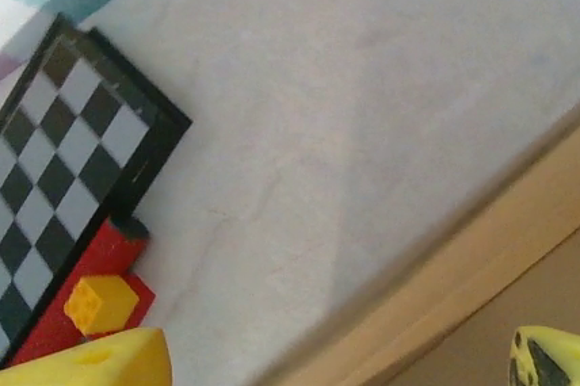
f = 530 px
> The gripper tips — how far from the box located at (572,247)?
10.6 inches.
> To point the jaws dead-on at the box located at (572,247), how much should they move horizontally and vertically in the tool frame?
5.6 inches to the right, 4.6 inches down.
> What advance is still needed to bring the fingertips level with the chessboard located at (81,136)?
14.3 inches.
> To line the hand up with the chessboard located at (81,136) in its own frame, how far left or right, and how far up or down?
8.8 inches to the left, 4.8 inches down.
